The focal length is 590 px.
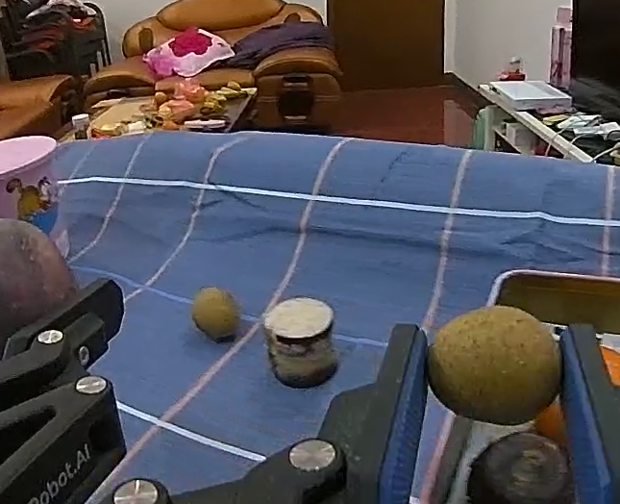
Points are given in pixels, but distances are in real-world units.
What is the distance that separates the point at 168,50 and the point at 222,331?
3459 mm

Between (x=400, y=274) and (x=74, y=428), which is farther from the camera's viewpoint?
(x=400, y=274)

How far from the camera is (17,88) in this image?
10.894 feet

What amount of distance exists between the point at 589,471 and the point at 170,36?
405.9 cm

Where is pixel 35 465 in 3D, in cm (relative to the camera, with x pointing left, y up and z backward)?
(5.3, -3.9, -9.7)

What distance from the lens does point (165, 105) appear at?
213.0 cm

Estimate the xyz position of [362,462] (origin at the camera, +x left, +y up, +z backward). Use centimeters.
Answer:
(-0.6, -3.1, -8.3)

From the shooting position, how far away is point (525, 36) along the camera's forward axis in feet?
9.196

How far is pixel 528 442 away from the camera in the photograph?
192 mm

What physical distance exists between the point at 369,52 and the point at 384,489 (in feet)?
14.734

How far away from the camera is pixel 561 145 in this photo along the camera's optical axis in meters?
1.616

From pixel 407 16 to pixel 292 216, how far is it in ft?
13.908

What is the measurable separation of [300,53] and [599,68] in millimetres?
2002

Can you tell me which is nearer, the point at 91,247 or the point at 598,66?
the point at 91,247

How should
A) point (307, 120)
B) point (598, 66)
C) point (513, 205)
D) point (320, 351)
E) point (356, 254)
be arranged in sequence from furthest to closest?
point (307, 120) > point (598, 66) > point (356, 254) > point (513, 205) > point (320, 351)

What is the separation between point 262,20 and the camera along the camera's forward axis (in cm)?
381.0

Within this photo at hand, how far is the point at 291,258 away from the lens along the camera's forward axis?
0.366 meters

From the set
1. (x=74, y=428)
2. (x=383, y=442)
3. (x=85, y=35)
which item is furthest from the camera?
(x=85, y=35)

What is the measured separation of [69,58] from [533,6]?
9.907 feet

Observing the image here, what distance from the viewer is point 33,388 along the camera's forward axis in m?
0.128

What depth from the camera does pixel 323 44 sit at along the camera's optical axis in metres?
3.544

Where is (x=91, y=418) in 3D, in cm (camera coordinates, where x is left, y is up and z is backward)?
(4.7, -3.5, -11.5)

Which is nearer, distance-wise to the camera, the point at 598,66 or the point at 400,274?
the point at 400,274
